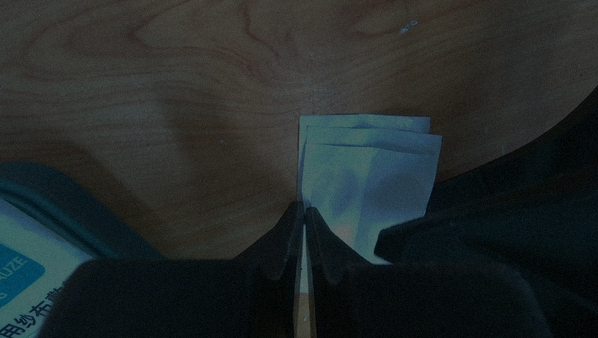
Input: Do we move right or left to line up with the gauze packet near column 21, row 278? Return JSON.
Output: {"answer": "left"}
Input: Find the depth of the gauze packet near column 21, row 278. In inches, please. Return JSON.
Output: {"answer_in": 4.4}
